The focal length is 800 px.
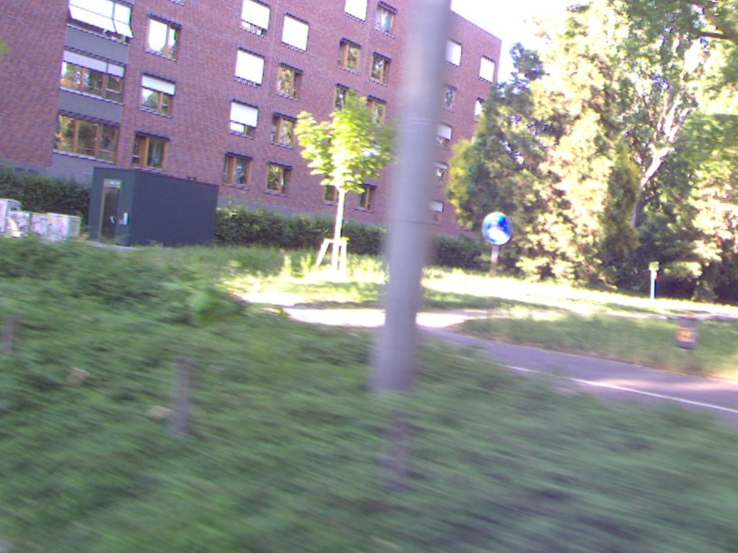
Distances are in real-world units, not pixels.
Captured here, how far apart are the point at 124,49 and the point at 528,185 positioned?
22404 millimetres

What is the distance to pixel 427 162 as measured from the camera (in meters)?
5.00

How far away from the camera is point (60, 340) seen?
18.1 ft

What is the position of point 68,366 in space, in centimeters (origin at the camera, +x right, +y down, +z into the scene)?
(-173, 51, 514)

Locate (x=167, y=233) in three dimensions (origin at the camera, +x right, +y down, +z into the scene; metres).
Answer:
(-7.65, -1.63, 33.46)

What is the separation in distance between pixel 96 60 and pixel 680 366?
128ft

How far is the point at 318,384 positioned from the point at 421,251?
103 centimetres

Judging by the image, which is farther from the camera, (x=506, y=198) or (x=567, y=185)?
(x=506, y=198)

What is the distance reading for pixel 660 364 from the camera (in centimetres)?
1203

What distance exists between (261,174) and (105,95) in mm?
10612

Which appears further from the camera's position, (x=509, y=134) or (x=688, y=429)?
(x=509, y=134)

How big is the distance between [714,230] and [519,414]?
132 feet

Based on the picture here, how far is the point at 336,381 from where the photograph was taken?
5484 millimetres

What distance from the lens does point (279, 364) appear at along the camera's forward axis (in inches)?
213

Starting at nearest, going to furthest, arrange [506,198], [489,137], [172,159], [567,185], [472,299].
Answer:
[472,299] → [567,185] → [506,198] → [489,137] → [172,159]

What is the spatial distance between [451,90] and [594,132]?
34037 millimetres

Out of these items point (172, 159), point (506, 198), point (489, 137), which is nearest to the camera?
point (506, 198)

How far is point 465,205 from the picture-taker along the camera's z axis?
136 feet

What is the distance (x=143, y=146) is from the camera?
46.5m

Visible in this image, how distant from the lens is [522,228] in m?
38.0

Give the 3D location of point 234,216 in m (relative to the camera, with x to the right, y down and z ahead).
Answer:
(-6.35, -2.85, 41.15)

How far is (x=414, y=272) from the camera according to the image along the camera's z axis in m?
5.02

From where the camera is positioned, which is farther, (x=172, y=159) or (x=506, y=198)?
(x=172, y=159)
